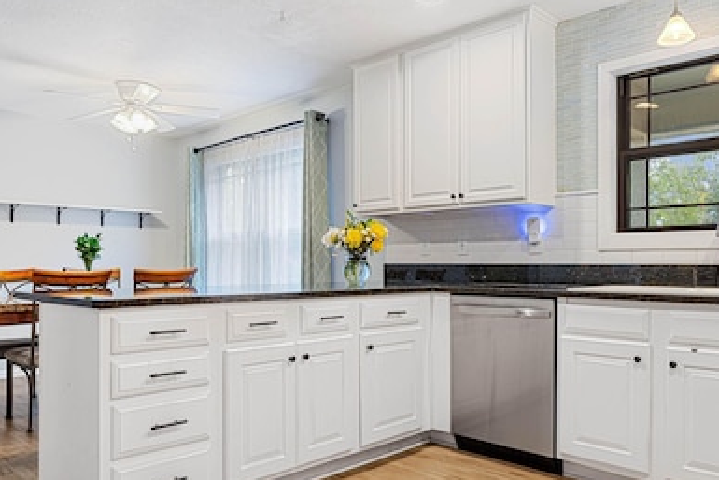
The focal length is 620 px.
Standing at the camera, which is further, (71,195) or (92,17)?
(71,195)

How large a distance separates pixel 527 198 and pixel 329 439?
1661 millimetres

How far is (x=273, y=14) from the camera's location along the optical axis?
359cm

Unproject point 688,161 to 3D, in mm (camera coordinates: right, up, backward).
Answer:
(1723, 406, -3238)

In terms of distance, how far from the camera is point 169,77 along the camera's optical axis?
4737 mm

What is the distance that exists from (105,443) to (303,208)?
306 centimetres

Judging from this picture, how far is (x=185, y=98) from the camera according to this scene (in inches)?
208

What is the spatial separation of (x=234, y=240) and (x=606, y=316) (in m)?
3.98

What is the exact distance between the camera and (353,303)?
3.06 meters

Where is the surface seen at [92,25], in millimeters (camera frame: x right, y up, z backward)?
(-1557, 1246, -3726)

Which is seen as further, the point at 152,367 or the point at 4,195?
the point at 4,195

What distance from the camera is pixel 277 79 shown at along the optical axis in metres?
4.81

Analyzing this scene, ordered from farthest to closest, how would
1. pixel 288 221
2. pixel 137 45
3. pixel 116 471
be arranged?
pixel 288 221 > pixel 137 45 > pixel 116 471

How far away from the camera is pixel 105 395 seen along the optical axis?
2.14m

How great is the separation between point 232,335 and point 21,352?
2142 millimetres

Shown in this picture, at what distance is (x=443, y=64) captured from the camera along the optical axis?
3.81 meters

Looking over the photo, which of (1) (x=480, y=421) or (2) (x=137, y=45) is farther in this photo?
(2) (x=137, y=45)

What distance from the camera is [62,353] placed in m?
2.36

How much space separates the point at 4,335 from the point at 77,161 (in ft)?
5.80

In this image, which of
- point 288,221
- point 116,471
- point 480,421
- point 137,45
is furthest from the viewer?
point 288,221

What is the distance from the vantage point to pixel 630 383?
265 centimetres

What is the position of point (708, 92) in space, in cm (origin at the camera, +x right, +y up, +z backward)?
(180, 75, -319)

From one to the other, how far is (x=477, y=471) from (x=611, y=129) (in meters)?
1.97
